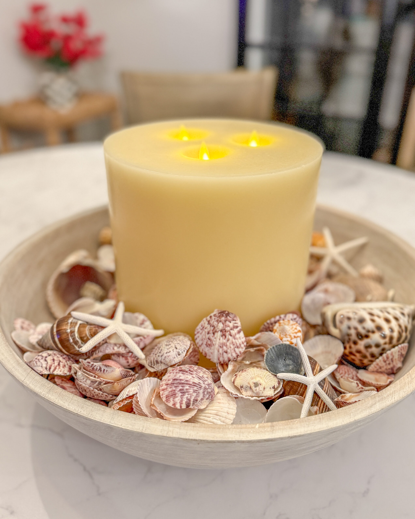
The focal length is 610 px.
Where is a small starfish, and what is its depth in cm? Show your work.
Pixel: (116, 329)
Opposite edges: (70, 314), (158, 336)
Span in the image = √((158 - 70)² + (336 - 314)²) = 91 px
Physical span ≈ 6.1 cm
Distance from the camera = focal length × physical span / span in the image = 610 × 6.1 / 91 = 40.9 cm
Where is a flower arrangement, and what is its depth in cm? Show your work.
Pixel: (58, 38)
Opposite edges: (20, 25), (101, 51)
Span in the image = √((101 - 20)² + (51 - 25)²) = 85 px
Physical span ≈ 24.2 cm
Distance from the camera = focal length × physical span / span in the image = 610 × 24.2 / 85 = 173.7 cm
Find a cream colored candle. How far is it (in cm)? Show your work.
Pixel: (211, 218)
Opposite edges: (118, 292), (316, 139)
Span in the image = √((316 - 118)² + (292 - 139)²) = 250 px
Physical span ≈ 17.0 cm
Distance from the camera = focal length × physical span / span in the image = 610 × 17.0 / 250 = 41.5 cm
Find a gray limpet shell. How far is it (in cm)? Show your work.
Pixel: (283, 359)
Opposite edges: (265, 355), (303, 366)
Span in the image = √((303 - 265)² + (366 - 355)²) = 40 px
Physical span ≈ 2.5 cm
Distance from the camera = focal length × physical span / span in the image = 610 × 2.5 / 40 = 38.1 cm
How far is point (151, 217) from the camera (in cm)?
40.2
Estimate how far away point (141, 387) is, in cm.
36.6
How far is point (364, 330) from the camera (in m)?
0.413
